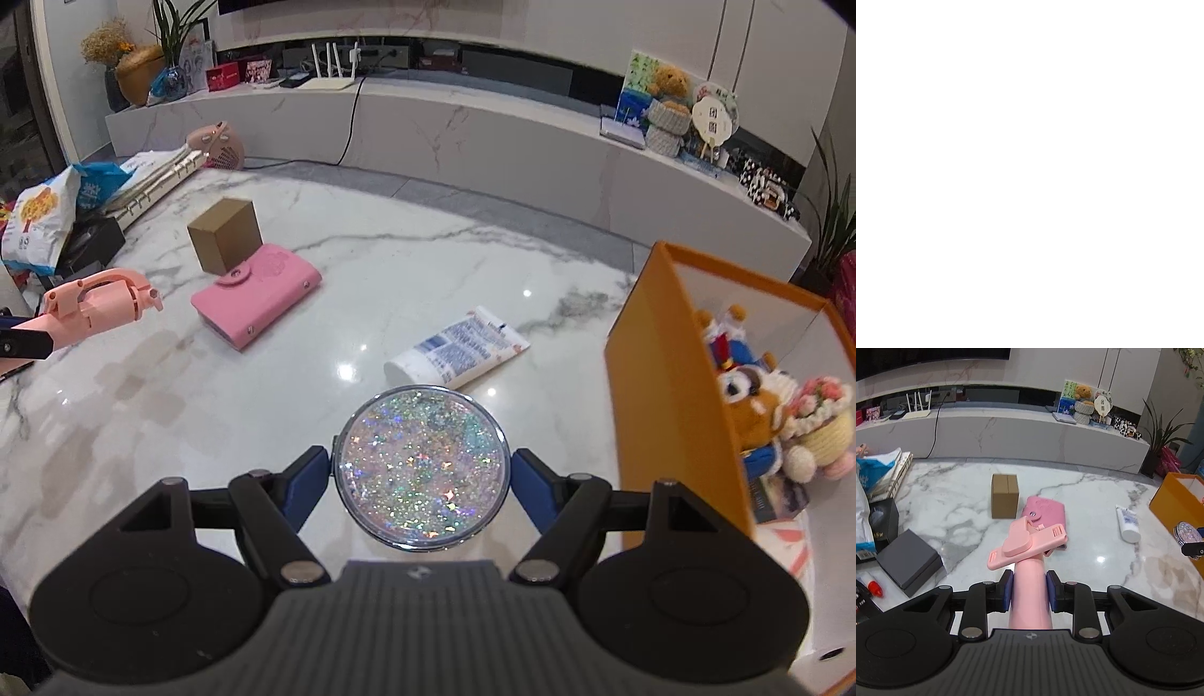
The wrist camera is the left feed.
depth at the pink wallet @ [257, 299] (m):
0.310
distance camera to the round glitter compact @ [420, 471] (m):
0.131
viewer distance to the brown cardboard box @ [227, 236] (m):
0.329
